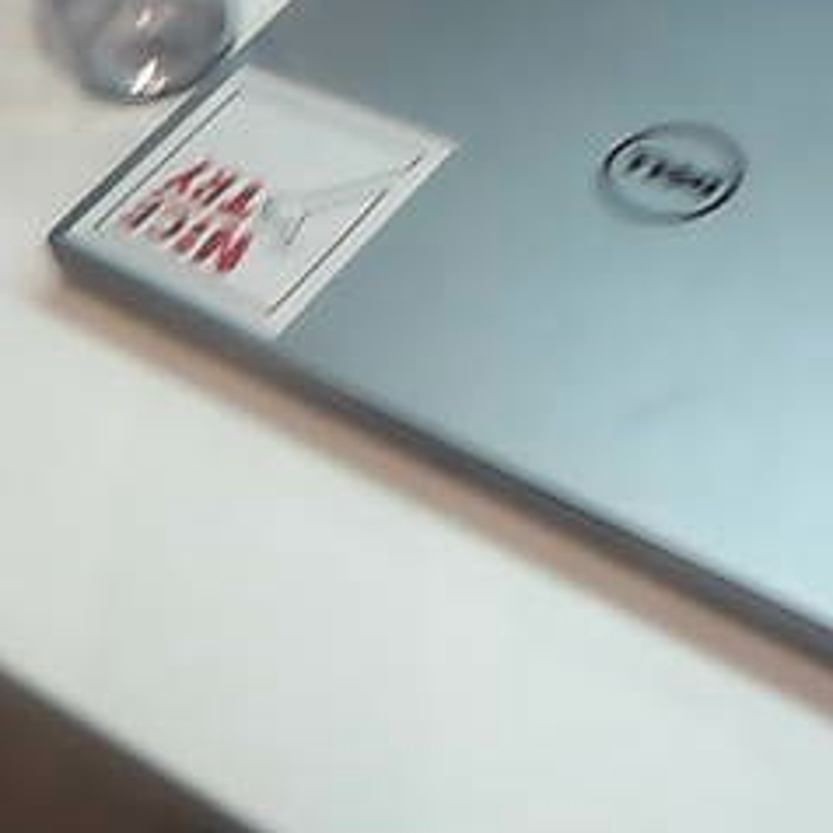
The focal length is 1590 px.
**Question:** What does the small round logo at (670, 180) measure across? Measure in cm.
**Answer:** 4.1cm

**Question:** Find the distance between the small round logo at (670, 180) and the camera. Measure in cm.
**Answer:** 47.0cm

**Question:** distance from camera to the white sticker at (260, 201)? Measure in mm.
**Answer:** 502mm

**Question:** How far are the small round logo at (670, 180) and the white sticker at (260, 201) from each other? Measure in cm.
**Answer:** 12.5cm

